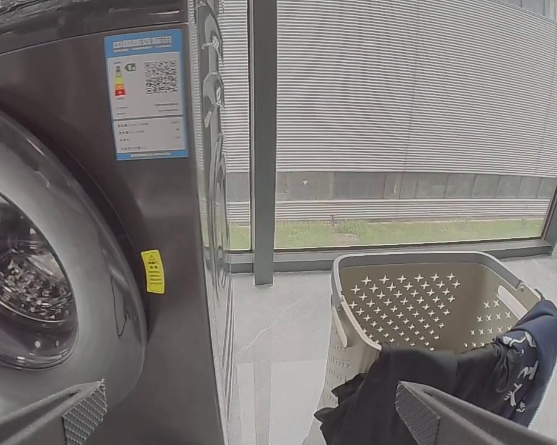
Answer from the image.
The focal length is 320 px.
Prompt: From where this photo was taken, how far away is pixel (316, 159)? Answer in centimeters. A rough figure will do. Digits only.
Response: 110

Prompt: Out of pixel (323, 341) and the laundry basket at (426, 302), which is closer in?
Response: laundry basket at (426, 302)

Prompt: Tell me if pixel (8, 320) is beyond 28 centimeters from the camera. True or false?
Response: True.

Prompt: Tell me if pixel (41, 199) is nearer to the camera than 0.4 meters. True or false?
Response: True.

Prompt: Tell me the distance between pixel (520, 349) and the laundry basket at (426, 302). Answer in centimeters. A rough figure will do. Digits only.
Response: 29

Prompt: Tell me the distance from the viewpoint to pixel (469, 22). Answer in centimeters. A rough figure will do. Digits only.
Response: 95

